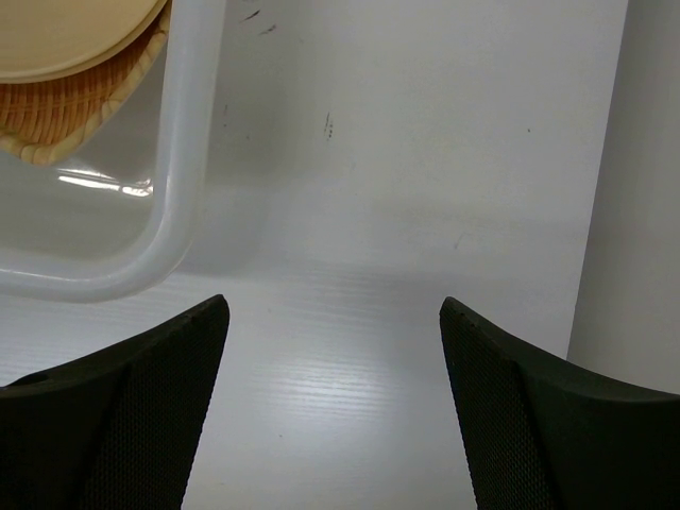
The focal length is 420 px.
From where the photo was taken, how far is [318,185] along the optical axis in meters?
0.297

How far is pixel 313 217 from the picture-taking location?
0.298 metres

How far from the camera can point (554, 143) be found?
332mm

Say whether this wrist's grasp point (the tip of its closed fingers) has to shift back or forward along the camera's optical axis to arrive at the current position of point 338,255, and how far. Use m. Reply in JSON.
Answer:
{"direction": "forward", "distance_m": 0.156}

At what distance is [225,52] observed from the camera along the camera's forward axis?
0.900 ft

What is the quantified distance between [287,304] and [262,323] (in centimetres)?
2.2

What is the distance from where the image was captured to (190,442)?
0.116 meters

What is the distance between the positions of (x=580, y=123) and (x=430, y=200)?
5.65 inches

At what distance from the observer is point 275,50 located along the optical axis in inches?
11.05

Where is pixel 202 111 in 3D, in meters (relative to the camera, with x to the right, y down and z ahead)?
(-0.056, -0.054, 0.159)

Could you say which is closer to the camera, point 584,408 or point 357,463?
point 584,408

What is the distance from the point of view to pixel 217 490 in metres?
0.306

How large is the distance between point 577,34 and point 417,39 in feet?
0.445

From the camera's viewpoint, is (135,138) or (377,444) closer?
(135,138)

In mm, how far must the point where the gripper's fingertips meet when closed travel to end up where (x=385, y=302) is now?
172

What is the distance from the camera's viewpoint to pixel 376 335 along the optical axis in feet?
1.044

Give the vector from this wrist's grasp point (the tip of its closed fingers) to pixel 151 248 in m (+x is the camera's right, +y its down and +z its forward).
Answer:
(-0.070, -0.021, 0.009)

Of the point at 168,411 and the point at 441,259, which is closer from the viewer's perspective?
the point at 168,411

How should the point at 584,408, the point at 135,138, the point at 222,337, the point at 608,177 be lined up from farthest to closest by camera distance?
the point at 608,177, the point at 135,138, the point at 222,337, the point at 584,408

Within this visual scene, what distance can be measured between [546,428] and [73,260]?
0.526 ft

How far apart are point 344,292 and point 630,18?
32.4 centimetres

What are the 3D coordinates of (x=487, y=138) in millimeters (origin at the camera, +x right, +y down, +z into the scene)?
(106, -87, 320)

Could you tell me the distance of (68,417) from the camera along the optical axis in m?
0.065

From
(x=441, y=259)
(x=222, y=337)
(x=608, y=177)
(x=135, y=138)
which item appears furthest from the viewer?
(x=608, y=177)

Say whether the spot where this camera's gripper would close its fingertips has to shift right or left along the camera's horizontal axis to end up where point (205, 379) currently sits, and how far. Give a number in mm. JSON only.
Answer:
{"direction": "left", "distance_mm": 38}

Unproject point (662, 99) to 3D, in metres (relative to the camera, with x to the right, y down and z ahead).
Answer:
(0.260, -0.127, 0.342)
